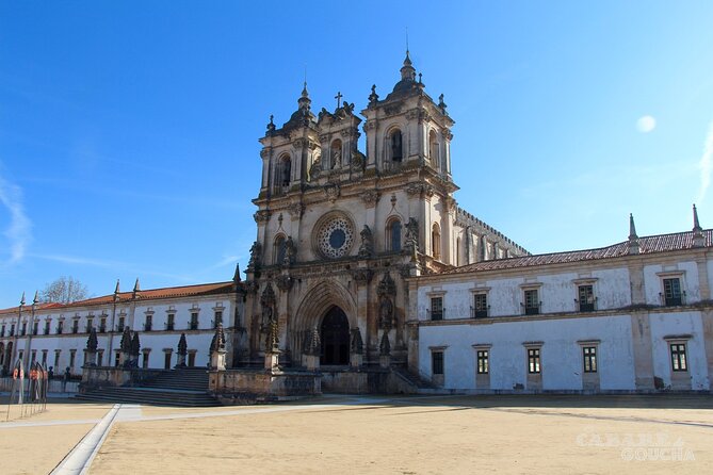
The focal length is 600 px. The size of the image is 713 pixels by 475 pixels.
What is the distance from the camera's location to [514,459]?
1116 centimetres

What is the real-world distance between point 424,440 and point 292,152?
40.8 m

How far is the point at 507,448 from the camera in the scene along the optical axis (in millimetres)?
12617

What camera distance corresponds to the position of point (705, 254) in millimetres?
31094

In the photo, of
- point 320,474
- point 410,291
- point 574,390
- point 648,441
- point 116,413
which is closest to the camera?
point 320,474

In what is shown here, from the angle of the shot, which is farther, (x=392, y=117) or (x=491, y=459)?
(x=392, y=117)

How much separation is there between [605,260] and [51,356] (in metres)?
57.9

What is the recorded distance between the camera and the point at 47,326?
6694 centimetres

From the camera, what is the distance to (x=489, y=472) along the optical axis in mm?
9898

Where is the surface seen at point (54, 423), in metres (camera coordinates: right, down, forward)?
(-9.90, 6.10, 19.53)

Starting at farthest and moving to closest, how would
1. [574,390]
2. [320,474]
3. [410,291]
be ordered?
[410,291] → [574,390] → [320,474]

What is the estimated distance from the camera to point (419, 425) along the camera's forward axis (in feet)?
59.6

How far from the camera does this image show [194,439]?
48.2 ft

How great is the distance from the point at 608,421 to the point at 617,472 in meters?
9.47

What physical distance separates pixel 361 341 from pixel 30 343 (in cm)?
4844

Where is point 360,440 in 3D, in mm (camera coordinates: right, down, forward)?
(104, 4953, 14523)

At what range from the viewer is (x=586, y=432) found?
15219 millimetres

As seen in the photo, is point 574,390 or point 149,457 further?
point 574,390

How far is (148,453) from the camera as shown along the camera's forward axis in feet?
40.0

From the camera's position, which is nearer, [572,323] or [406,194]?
[572,323]

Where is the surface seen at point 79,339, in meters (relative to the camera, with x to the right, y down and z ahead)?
(-28.87, 10.61, 62.03)

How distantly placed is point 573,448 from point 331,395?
23437 millimetres

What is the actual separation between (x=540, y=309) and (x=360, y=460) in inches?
1034
